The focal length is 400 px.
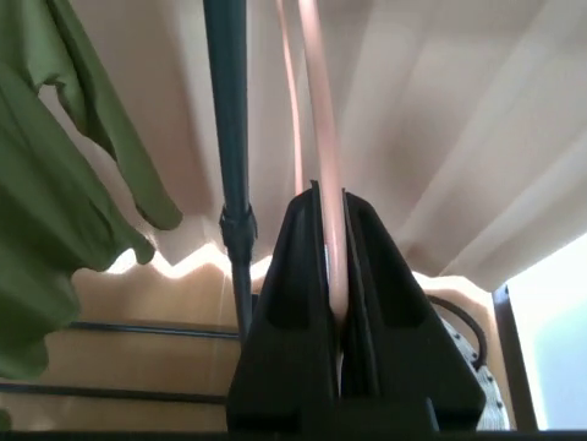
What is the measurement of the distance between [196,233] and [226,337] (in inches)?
10.76

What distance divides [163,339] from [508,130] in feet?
2.857

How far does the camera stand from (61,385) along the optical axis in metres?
0.915

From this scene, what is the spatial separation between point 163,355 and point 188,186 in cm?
42.7

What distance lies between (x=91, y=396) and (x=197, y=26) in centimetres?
82.8

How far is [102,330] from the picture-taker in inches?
38.25

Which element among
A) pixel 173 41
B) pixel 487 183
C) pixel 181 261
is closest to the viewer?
pixel 173 41

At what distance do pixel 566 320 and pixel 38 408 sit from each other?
3.974 ft

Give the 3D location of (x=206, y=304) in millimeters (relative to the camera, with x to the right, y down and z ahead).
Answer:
(-222, 214, 1020)

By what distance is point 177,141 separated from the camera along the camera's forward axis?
72.0 centimetres

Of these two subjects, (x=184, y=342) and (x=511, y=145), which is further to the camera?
(x=184, y=342)

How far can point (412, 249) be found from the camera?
39.67 inches

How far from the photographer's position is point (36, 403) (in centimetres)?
89.6

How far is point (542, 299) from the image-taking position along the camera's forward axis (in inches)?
37.77

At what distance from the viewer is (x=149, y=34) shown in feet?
1.730

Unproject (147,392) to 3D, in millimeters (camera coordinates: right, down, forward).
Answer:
(-336, 396, 918)

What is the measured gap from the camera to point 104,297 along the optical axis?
100.8 cm

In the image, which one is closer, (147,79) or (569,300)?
(147,79)

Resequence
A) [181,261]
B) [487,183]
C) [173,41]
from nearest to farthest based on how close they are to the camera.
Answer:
[173,41] → [487,183] → [181,261]

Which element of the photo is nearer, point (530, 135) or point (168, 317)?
point (530, 135)

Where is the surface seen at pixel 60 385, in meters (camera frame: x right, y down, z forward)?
(-0.535, 0.378, 0.915)

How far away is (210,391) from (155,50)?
0.745 m

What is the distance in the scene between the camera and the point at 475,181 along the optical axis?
74.5 centimetres
